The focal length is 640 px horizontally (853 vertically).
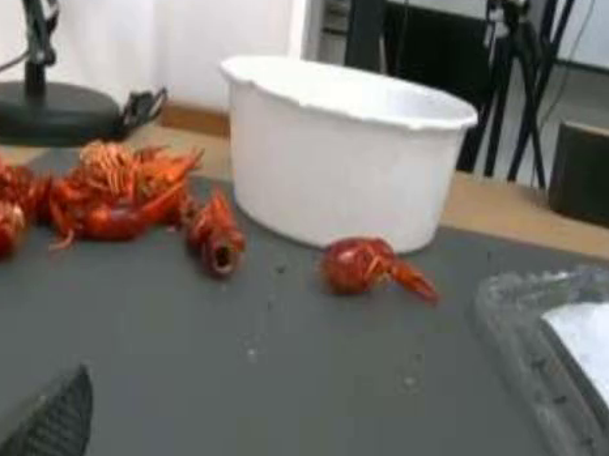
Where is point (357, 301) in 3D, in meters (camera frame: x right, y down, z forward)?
(0.037, 0.039, 0.446)

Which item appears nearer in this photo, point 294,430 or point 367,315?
point 294,430

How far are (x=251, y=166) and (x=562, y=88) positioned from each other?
2.42 metres

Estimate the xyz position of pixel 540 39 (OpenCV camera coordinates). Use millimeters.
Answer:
(695, -412, 1931)

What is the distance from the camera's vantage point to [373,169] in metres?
0.49

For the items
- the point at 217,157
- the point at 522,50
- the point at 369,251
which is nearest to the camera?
the point at 369,251

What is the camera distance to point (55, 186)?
46.5 centimetres

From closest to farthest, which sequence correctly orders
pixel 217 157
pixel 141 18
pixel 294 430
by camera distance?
pixel 294 430 → pixel 217 157 → pixel 141 18

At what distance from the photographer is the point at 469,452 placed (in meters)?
0.32

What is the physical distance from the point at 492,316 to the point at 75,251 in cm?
29.1

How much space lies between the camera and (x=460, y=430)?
0.33m

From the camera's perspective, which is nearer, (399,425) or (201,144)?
(399,425)

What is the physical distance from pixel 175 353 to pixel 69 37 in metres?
0.60

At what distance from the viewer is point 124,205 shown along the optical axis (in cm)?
47.2

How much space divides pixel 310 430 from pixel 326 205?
0.690ft

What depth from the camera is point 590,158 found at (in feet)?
2.37

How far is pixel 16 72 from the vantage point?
86.0cm

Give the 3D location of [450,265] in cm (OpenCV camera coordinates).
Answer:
(12.2, 2.5, 53.9)

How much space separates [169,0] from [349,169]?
387mm

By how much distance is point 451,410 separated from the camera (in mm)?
345

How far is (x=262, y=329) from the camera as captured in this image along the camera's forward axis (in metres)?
0.39

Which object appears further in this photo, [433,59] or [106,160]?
[433,59]

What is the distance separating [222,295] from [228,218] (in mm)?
82
